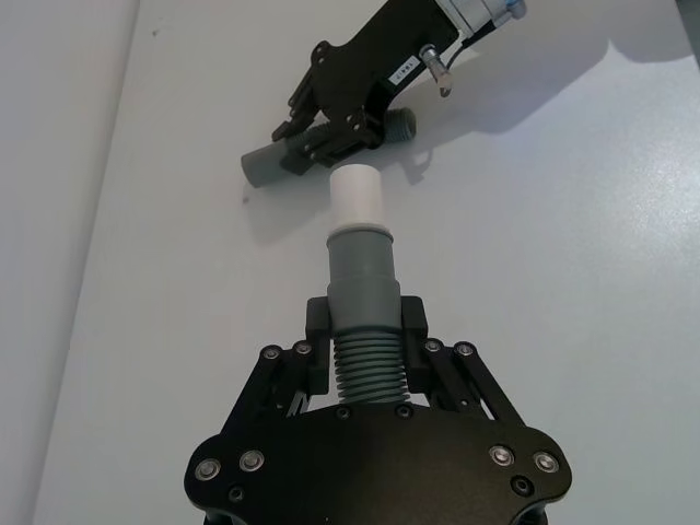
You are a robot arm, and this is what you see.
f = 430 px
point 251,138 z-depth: 406 mm
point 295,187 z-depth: 369 mm
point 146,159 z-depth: 425 mm
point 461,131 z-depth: 344 mm
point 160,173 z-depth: 412 mm
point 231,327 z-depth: 321 mm
